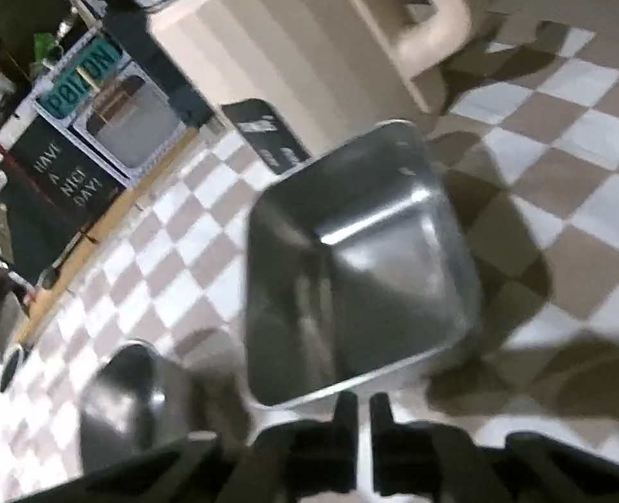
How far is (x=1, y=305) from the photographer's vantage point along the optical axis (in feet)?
6.707

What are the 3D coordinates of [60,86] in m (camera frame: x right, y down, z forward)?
(-0.980, -0.652, 1.604)

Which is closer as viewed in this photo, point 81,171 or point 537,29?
point 537,29

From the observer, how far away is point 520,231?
0.230m

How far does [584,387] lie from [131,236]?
43.6 cm

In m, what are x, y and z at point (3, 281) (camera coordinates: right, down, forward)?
(-1.538, 0.110, 2.035)

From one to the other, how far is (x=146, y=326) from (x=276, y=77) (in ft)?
0.731

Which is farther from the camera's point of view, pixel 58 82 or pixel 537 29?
pixel 58 82

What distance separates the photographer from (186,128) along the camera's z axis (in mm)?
1931

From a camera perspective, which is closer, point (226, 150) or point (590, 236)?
point (590, 236)

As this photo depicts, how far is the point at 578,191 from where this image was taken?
0.222 meters

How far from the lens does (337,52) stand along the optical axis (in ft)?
0.860

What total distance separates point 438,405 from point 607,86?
22.3cm

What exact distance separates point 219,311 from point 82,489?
26.6 cm

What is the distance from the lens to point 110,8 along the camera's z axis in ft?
4.954

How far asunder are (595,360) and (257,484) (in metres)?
0.165

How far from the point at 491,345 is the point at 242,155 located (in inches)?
11.86

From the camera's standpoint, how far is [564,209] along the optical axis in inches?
8.74

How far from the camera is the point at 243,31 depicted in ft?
0.818

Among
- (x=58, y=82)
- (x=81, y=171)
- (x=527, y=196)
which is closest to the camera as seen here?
(x=527, y=196)

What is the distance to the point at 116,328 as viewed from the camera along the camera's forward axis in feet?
1.308

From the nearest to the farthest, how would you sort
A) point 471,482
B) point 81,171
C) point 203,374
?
1. point 471,482
2. point 203,374
3. point 81,171

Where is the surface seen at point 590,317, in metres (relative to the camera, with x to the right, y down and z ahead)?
(0.124, 0.027, 0.185)
